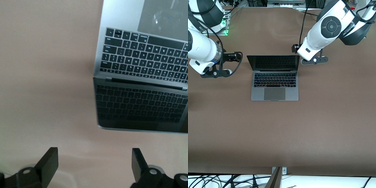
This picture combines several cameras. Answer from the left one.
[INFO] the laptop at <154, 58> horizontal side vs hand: right
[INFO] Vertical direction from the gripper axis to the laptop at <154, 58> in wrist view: up
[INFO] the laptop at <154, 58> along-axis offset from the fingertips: 0.224 m
